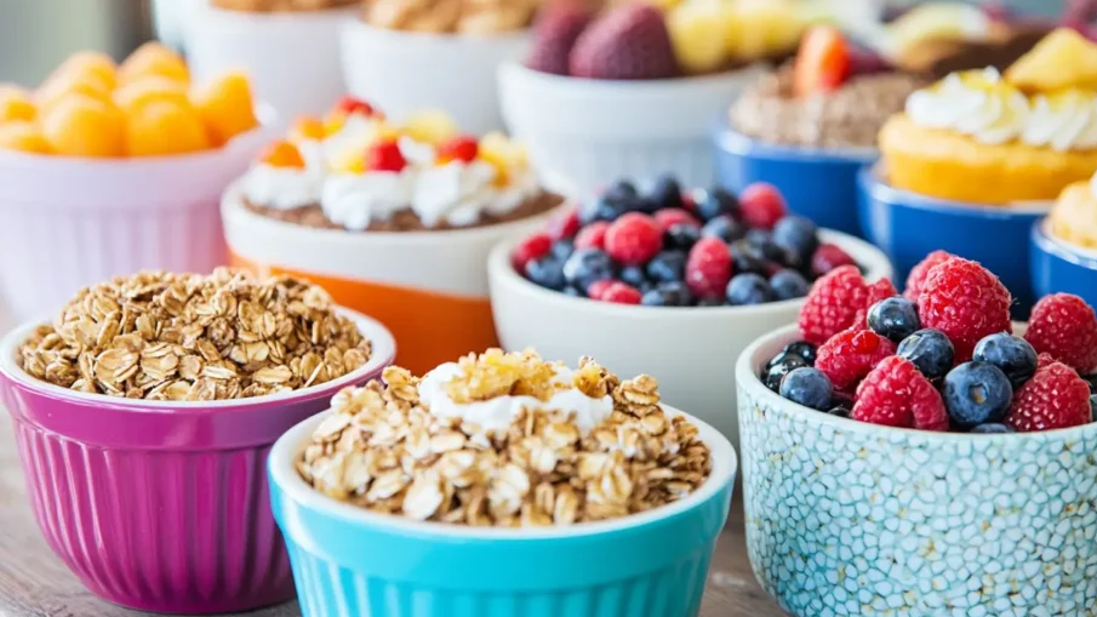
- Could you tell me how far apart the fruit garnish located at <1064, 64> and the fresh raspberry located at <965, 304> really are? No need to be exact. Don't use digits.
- seven inches
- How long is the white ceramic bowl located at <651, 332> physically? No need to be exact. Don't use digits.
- four inches
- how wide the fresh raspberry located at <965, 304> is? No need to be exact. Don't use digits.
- one inch
